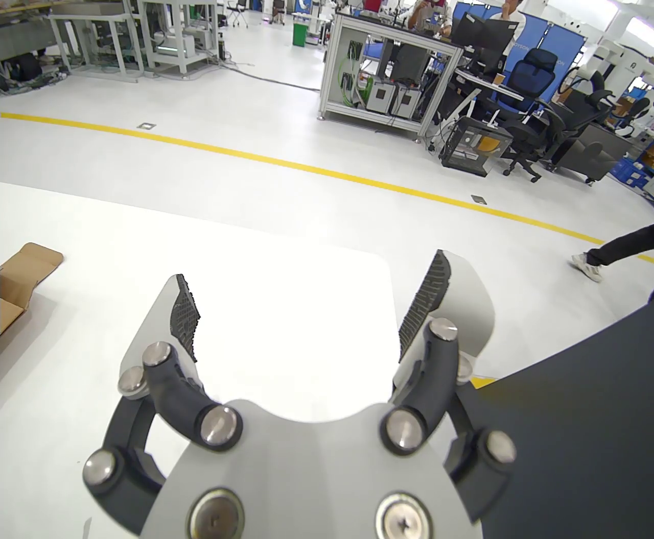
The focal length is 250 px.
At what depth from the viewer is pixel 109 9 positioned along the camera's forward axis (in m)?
2.34

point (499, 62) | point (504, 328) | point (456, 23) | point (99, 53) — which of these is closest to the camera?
point (504, 328)

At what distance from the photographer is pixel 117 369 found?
10.55 inches

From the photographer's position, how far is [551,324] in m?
1.27

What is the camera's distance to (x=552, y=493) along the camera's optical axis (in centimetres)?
50.3

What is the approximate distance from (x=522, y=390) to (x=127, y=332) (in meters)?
0.95

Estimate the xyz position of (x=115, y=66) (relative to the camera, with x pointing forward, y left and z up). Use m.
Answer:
(2.917, 2.594, 2.537)

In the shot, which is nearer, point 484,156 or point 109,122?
point 109,122

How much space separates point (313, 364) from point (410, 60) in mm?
3484

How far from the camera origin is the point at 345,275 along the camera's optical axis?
0.41 meters

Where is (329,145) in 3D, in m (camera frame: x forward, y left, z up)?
(2.243, -0.110, 1.078)

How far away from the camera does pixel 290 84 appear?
3406 millimetres

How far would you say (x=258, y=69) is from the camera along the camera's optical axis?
369.2 centimetres

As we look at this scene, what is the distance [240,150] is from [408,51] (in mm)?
2225

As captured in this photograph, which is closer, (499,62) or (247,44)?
(499,62)

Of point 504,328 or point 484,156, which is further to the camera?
point 484,156

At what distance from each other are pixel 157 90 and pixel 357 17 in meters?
2.21

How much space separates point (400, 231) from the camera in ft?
5.16

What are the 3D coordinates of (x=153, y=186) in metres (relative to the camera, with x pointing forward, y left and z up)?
(1.518, 1.031, 0.478)

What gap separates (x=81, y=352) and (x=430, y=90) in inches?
128.11

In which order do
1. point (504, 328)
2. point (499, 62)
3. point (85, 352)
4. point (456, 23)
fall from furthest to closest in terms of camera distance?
point (456, 23)
point (499, 62)
point (504, 328)
point (85, 352)

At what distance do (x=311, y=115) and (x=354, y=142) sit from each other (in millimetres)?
705

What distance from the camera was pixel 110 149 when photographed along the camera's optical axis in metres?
1.72
